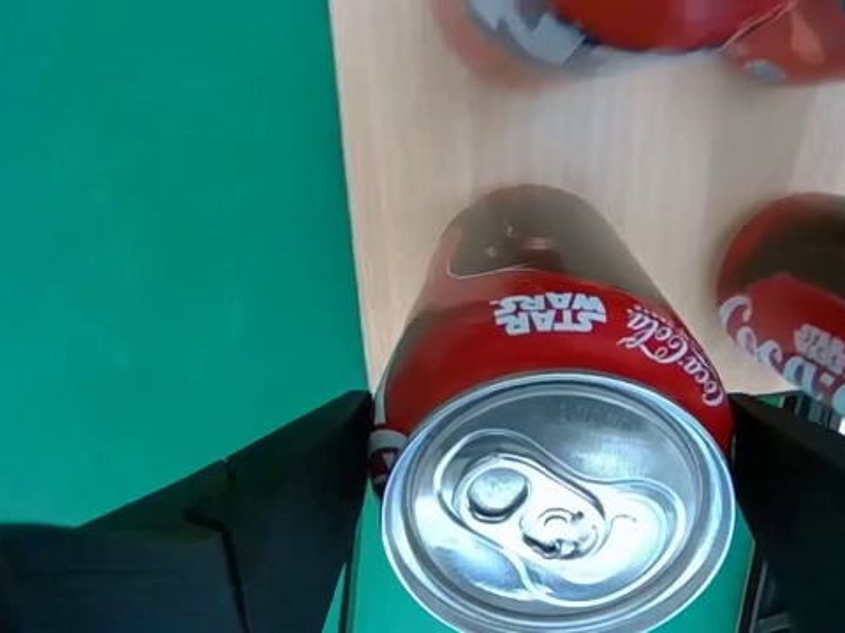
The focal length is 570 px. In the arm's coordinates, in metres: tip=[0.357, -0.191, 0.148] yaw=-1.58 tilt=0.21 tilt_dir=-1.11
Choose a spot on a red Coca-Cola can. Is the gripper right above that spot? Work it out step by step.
Red Coca-Cola can: pixel (553, 438)
Going straight down, the gripper lands at: (549, 414)
Offset right in the picture ≈ -0.004 m
Offset up in the picture ≈ 0.005 m (as if seen from straight overhead; perspective puts the point's pixel below the landing spot)
Picture right, in the arm's axes = (cos(yaw), sin(yaw)) = (cos(-1.58), sin(-1.58)) = (-0.009, -1.000)
Picture up, in the arm's axes = (-sin(yaw), cos(yaw)) = (1.000, -0.009)
Move = offset right × picture right + offset up × picture up = -0.004 × (-0.009, -1.000) + 0.005 × (1.000, -0.009) = (0.005, 0.004) m
New position = tip + move = (0.357, -0.191) + (0.005, 0.004) = (0.362, -0.187) m
Distance to move = √(0.005² + 0.004²) = 0.006 m
Lined up (within 0.02 m)? 0.006 < 0.02, so yes
